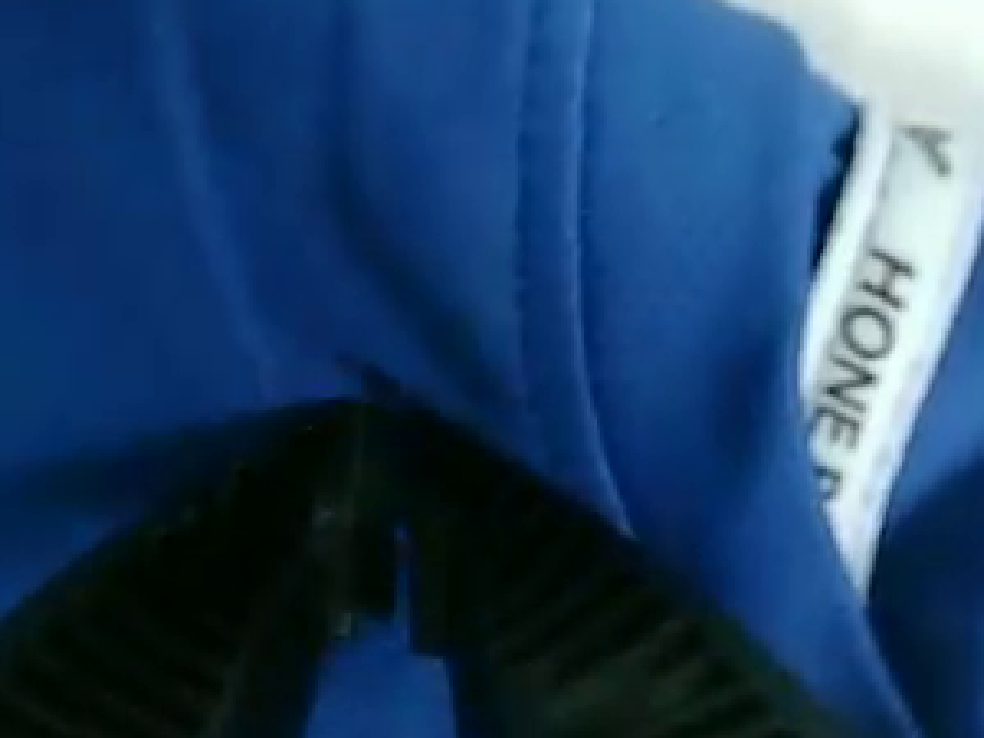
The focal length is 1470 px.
Need the small white tag's length. Report lengths in m. -> 0.033
How far is the small white tag from me, looking through this camera, in m? -> 0.122
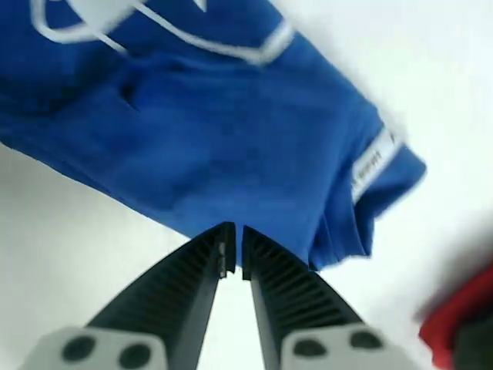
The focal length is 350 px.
How far is the blue cloth from me, looking through this camera, in m? -> 0.156
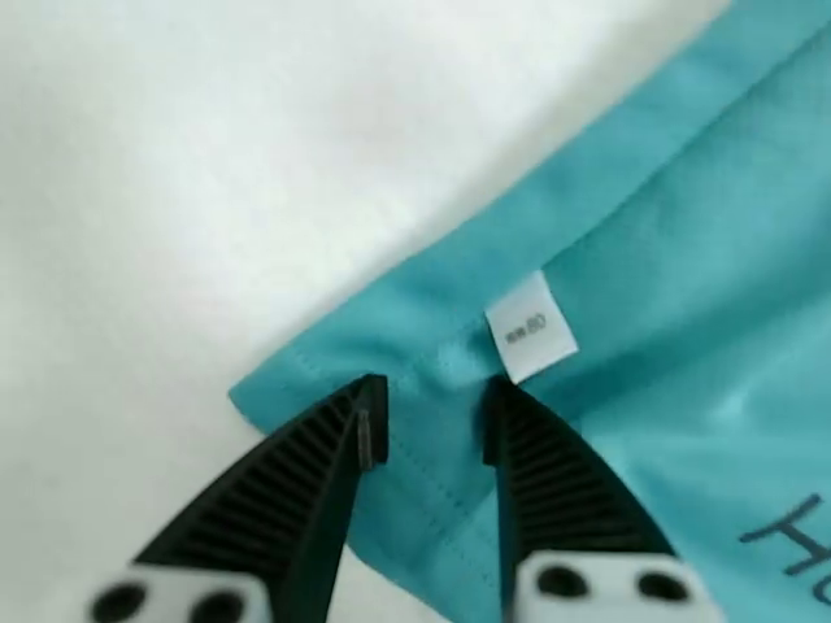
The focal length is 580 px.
How far is the teal fabric shirt from me, looking through this camera, in m? -> 0.119
